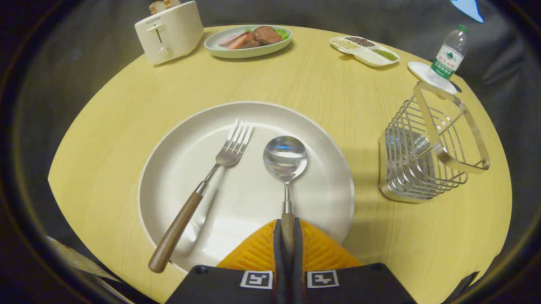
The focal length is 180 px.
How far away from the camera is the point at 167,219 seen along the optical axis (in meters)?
0.159

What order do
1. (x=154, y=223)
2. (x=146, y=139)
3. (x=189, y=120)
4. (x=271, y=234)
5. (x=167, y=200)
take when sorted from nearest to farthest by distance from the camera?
(x=271, y=234)
(x=154, y=223)
(x=167, y=200)
(x=189, y=120)
(x=146, y=139)

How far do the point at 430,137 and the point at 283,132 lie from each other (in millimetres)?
158

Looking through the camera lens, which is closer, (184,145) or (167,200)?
(167,200)

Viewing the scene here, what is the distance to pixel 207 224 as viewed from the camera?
0.546 ft

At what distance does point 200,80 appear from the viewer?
1.019 feet

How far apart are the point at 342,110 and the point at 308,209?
174mm

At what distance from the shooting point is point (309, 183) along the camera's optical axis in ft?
0.598

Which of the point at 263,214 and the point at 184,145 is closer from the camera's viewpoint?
the point at 263,214

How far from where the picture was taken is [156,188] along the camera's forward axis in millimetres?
171

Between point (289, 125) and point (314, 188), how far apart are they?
89 mm

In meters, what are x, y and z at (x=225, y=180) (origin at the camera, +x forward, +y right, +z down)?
(0.191, -0.049, 0.035)

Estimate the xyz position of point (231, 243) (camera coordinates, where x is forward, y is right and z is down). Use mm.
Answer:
(156, -40, 102)

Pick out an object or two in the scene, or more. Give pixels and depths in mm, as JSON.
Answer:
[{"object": "fork", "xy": [200, 190], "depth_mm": 154}, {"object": "plate", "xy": [174, 165], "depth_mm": 194}]

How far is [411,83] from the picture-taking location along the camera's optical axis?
0.297m

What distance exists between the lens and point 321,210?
166 mm

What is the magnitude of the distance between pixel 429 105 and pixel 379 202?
10.94 inches

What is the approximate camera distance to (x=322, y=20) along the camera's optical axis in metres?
0.504
